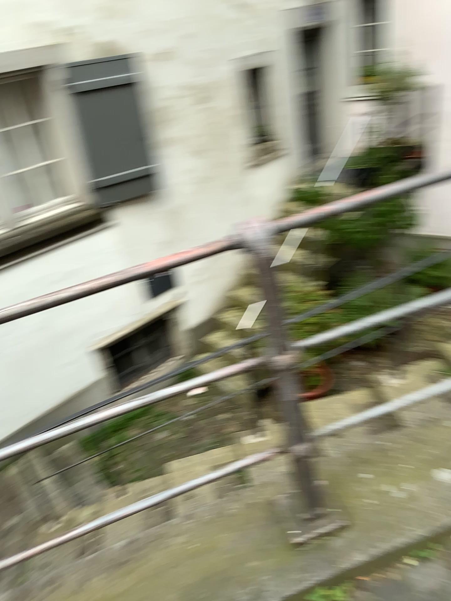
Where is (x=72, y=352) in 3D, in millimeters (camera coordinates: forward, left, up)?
(4773, 1472, -512)

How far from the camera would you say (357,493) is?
155 centimetres

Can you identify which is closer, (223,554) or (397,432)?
(223,554)

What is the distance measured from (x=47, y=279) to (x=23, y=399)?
1.12m

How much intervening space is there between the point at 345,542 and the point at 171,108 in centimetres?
431

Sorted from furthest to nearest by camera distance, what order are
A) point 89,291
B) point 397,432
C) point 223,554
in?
1. point 397,432
2. point 223,554
3. point 89,291

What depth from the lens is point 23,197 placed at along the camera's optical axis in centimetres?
436

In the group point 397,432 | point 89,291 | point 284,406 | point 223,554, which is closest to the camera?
point 89,291

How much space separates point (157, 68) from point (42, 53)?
43.4 inches

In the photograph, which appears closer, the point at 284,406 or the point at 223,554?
the point at 284,406

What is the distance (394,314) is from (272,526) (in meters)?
0.76

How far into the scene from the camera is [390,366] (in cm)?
377

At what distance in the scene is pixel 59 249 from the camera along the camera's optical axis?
433 centimetres

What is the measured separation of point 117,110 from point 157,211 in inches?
39.8

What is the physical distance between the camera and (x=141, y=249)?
16.1 feet

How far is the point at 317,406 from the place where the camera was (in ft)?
11.9

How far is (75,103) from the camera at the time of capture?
4.13 meters

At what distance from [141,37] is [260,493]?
4.16m

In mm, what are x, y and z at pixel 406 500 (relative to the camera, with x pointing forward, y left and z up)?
(1501, -543, -607)

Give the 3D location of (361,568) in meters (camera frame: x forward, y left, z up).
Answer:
(1.39, -0.38, -0.75)

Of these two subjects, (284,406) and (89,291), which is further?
(284,406)

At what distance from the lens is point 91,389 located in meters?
4.97

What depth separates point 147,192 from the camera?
15.7ft
